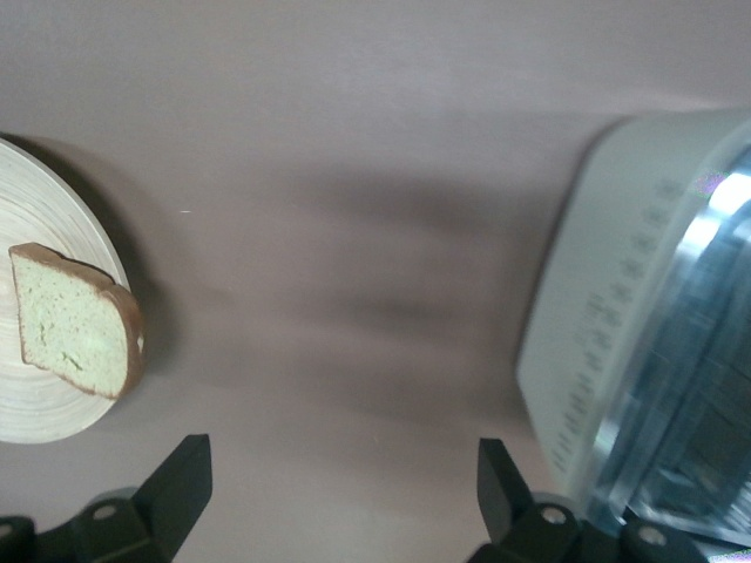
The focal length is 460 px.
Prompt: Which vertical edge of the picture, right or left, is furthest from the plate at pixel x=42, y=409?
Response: right

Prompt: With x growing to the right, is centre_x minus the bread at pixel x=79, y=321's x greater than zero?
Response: yes

